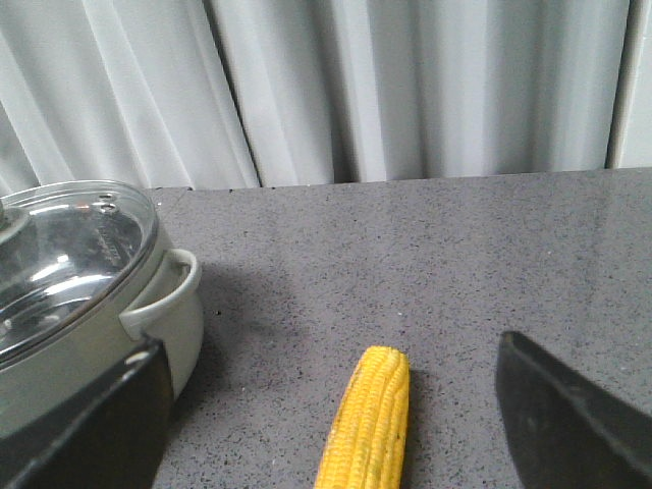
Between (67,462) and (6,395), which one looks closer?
(67,462)

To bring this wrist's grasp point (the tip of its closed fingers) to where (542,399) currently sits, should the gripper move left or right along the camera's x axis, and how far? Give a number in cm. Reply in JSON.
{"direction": "right", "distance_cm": 3.9}

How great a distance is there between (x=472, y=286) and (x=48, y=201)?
400mm

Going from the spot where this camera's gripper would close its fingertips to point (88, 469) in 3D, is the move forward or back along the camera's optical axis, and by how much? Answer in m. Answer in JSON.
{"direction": "back", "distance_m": 0.037}

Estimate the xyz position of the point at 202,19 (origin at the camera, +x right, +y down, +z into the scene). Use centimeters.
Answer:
(-15.1, -25.3, 59.4)

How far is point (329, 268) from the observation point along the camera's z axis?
20.77 inches

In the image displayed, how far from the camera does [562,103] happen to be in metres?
0.584

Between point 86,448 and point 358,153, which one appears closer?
point 86,448

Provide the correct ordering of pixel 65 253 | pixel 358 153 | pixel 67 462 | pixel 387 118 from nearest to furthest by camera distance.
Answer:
pixel 67 462 < pixel 65 253 < pixel 387 118 < pixel 358 153

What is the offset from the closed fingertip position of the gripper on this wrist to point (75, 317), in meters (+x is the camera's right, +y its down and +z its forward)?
(-0.154, 0.019, 0.186)

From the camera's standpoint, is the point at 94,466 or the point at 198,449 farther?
the point at 198,449

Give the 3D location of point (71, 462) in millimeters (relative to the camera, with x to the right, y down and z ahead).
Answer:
(-39, 34, 76)

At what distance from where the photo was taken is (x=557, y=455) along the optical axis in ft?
0.291

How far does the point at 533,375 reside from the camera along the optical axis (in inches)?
3.80

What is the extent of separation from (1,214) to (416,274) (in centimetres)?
37.3

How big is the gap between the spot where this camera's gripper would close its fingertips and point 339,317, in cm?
35.0

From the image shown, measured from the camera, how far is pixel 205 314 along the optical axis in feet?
1.642

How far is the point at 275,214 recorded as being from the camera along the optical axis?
0.633m

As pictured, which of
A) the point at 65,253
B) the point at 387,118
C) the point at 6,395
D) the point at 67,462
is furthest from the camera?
the point at 387,118

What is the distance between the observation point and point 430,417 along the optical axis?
0.364m

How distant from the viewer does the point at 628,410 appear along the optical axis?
0.081 m

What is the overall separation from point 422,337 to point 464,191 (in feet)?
0.800

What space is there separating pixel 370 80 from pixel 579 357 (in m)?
0.379

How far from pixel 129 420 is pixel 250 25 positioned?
1.841ft

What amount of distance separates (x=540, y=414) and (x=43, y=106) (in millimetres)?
789

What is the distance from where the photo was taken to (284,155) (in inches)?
26.46

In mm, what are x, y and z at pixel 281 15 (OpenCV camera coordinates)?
(-55, -249, 573)
